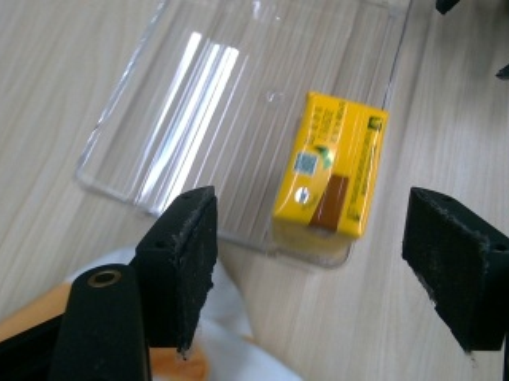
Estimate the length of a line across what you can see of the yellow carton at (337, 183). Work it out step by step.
Actual size: about 3.8 cm
Endpoints: (286, 169), (370, 193)
Size in the image = sqrt((370 - 286)^2 + (193 - 169)^2) = 87 px
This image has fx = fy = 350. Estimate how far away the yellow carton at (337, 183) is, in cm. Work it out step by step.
Distance from the camera = focal length * actual size / size in the image = 350 * 3.8 / 87 = 15.3 cm
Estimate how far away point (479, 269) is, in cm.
7.0
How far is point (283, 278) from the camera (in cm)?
24.9
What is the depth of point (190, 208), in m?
0.088
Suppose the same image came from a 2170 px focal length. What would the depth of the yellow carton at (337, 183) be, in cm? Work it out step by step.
Distance from the camera = focal length * actual size / size in the image = 2170 * 3.8 / 87 = 94.8 cm
